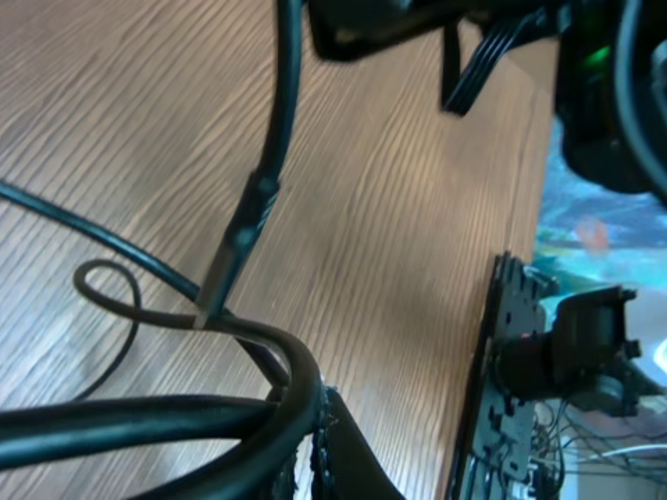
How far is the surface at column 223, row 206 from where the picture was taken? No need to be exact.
42 centimetres, roughly.
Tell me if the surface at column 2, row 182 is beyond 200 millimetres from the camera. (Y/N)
Y.
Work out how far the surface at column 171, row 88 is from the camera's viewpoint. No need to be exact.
Roughly 44 centimetres.
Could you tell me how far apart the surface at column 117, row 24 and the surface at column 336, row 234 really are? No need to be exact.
About 30 centimetres apart.
